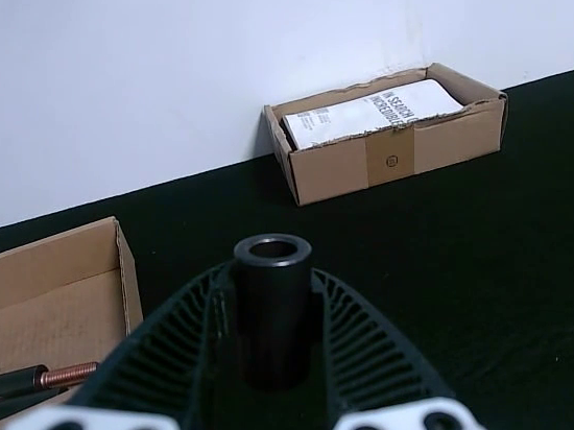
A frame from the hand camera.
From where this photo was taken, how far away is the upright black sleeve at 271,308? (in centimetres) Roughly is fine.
12
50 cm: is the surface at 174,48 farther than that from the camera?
no
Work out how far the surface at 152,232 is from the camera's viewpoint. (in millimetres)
408
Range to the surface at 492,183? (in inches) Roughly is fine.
15
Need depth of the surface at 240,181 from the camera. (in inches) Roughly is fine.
18
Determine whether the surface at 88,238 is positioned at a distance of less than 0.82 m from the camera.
yes
